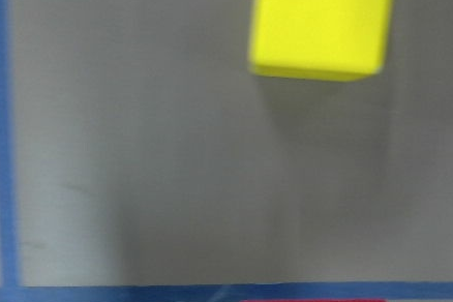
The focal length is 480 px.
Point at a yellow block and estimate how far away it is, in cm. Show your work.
Location: (321, 3)
Edges: (254, 9), (389, 18)
Size in pixels = √((389 − 254)² + (18 − 9)²) = 135 px
Real size ≈ 5.1 cm
Distance = focal length × real size / size in pixels = 480 × 5.1 / 135 = 18.1 cm
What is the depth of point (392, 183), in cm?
24.2
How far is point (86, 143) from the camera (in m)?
0.230
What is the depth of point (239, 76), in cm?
22.9
